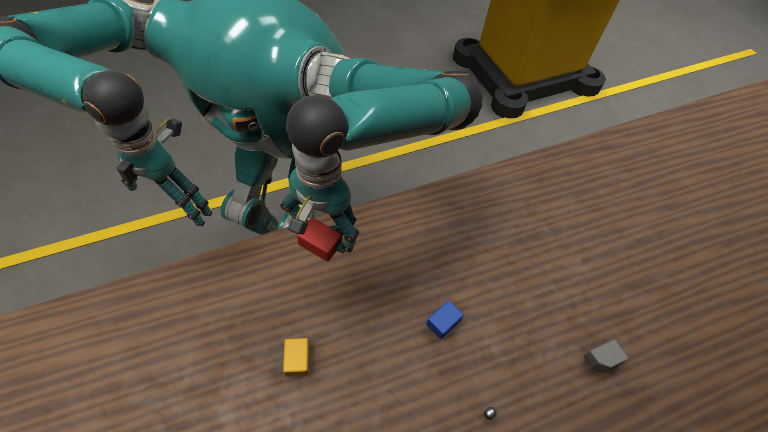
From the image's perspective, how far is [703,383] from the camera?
0.873 m

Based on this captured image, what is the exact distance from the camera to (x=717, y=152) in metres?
1.225

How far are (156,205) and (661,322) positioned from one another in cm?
190.6

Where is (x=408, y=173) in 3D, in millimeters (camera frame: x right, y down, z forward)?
(117, -202, 2221)

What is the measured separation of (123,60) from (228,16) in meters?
1.995

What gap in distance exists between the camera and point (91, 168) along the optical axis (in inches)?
83.22

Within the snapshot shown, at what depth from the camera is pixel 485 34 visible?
2.549 m

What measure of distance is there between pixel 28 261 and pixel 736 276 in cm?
231.4

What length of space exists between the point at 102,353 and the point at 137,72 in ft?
6.918

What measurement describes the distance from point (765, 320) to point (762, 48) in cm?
294.3

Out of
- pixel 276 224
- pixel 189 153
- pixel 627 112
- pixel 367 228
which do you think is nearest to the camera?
pixel 367 228

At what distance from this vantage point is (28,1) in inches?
109.39

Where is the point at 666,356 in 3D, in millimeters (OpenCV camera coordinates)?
(543, 270, 898)

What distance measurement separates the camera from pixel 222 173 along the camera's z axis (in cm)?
214.7

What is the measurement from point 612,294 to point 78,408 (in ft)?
3.322

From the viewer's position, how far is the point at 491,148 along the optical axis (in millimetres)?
2350

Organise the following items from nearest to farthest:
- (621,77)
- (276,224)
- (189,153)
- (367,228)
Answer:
(367,228)
(276,224)
(189,153)
(621,77)

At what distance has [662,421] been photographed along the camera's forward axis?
829mm

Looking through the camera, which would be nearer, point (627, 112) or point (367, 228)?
point (367, 228)

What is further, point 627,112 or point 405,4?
point 405,4

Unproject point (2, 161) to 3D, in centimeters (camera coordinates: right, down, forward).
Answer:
(-171.8, -24.5, 210.3)

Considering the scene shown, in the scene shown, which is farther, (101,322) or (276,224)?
(276,224)

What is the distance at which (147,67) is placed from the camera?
2.520 metres
